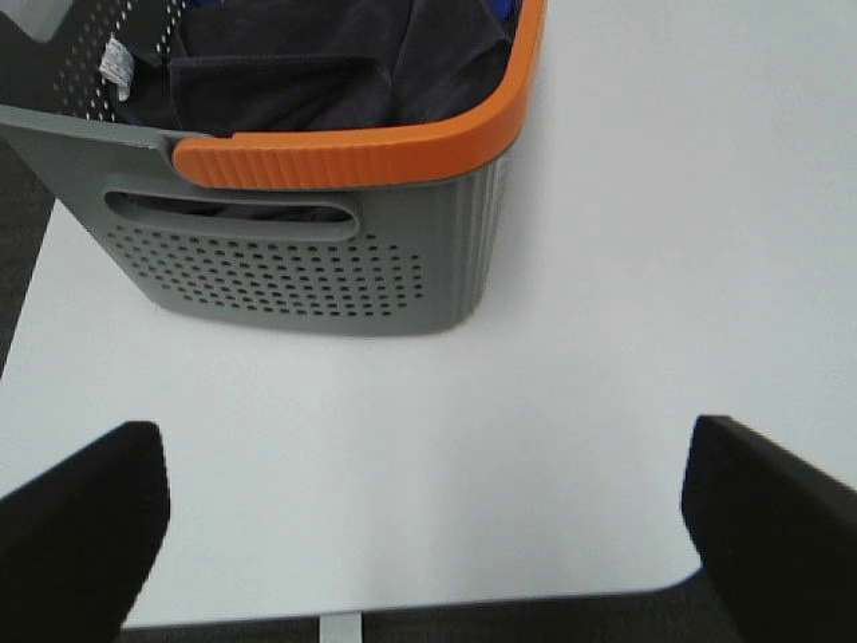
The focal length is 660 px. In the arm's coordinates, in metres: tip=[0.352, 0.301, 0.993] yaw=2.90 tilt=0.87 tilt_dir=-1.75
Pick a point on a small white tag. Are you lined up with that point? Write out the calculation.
Small white tag: pixel (117, 63)
Where the gripper would land if it went straight down: (452, 596)
Gap right in the image ~ -0.194 m
Gap up in the image ~ 0.284 m
Image right, in the arm's axes = (cos(yaw), sin(yaw)) = (cos(2.90), sin(2.90)) = (-0.971, 0.239)
Image up, in the arm's axes = (-sin(yaw), cos(yaw)) = (-0.239, -0.971)
Move = gap right * image right + gap up * image up = -0.194 * (-0.971, 0.239) + 0.284 * (-0.239, -0.971) = (0.120, -0.322) m
New position = tip + move = (0.352, 0.301) + (0.120, -0.322) = (0.472, -0.021) m
Length of the move = sqrt(0.120**2 + (-0.322)**2) = 0.344 m
Lined up (within 0.02 m)? 0.344 >= 0.02, so no
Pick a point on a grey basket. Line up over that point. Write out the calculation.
Grey basket: pixel (397, 268)
Where the gripper would land if it went straight down: (452, 596)
Gap right in the image ~ -0.025 m
Gap up in the image ~ 0.151 m
Image right, in the arm's axes = (cos(yaw), sin(yaw)) = (cos(2.90), sin(2.90)) = (-0.971, 0.239)
Image up, in the arm's axes = (-sin(yaw), cos(yaw)) = (-0.239, -0.971)
Move = gap right * image right + gap up * image up = -0.025 * (-0.971, 0.239) + 0.151 * (-0.239, -0.971) = (-0.012, -0.153) m
New position = tip + move = (0.352, 0.301) + (-0.012, -0.153) = (0.340, 0.148) m
Length of the move = sqrt((-0.012)**2 + (-0.153)**2) = 0.153 m
Lined up to begin with (within 0.02 m)? 0.153 >= 0.02, so no
